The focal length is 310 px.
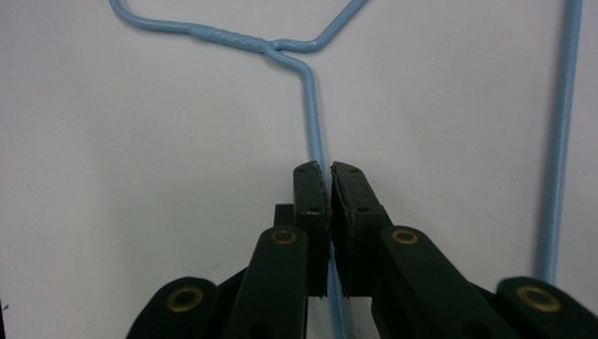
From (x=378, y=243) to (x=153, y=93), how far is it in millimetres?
107

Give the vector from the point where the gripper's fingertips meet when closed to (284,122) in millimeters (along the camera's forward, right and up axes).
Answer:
(7, -14, 25)

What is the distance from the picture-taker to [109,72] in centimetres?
12.8

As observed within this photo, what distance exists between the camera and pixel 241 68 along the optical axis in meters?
0.13

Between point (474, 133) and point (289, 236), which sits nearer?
point (289, 236)

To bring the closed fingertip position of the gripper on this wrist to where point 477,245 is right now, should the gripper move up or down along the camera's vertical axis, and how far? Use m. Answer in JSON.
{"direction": "down", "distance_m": 0.020}

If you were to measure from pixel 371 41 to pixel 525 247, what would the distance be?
0.10 metres

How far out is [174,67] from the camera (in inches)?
5.03

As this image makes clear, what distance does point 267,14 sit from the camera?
133 millimetres

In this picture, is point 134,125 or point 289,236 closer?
point 289,236

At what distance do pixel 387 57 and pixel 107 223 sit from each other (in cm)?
12.6

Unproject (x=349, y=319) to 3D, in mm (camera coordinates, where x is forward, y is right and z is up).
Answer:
(86, 14, -42)

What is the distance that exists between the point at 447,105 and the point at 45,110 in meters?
0.16

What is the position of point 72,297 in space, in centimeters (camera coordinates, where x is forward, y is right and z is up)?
(10.5, -7.8, -4.4)

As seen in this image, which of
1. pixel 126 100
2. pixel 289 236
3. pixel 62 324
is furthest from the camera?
pixel 126 100

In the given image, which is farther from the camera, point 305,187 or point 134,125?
point 134,125

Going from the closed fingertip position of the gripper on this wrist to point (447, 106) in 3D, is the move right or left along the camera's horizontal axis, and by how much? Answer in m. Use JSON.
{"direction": "right", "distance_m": 0.050}

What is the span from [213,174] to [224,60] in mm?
49

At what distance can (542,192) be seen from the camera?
0.11m

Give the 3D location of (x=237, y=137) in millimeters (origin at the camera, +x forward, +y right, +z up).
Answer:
(119, -24, 12)

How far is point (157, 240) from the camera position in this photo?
10.9 cm

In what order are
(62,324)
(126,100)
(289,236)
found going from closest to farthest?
(289,236) → (62,324) → (126,100)

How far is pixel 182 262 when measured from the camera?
10.7 cm

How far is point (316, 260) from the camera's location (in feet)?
0.24

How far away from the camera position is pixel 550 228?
0.11 m

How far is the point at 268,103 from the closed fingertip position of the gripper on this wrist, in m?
0.04

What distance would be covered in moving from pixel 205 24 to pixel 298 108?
5.7 centimetres
